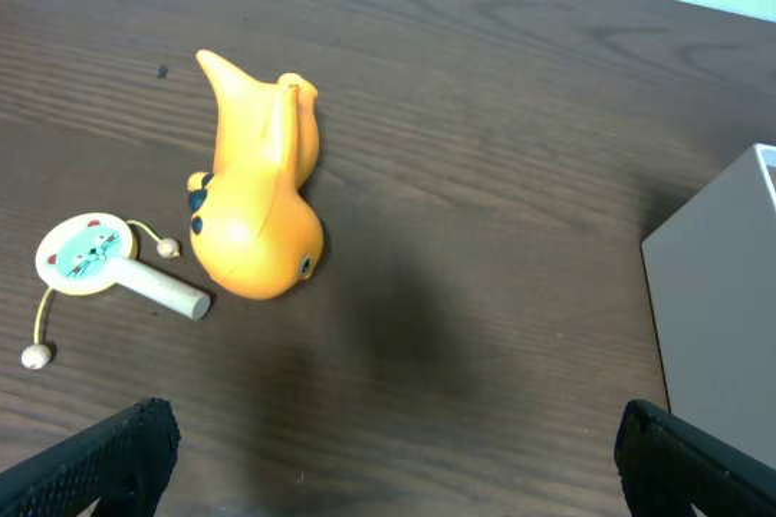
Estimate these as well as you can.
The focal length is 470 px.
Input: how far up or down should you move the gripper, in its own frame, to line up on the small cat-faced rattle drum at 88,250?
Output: down: 3.8 centimetres
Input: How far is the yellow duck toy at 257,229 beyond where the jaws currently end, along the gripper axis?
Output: approximately 13.3 centimetres
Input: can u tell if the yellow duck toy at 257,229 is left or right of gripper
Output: left
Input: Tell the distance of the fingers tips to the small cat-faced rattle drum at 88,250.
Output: approximately 23.9 centimetres
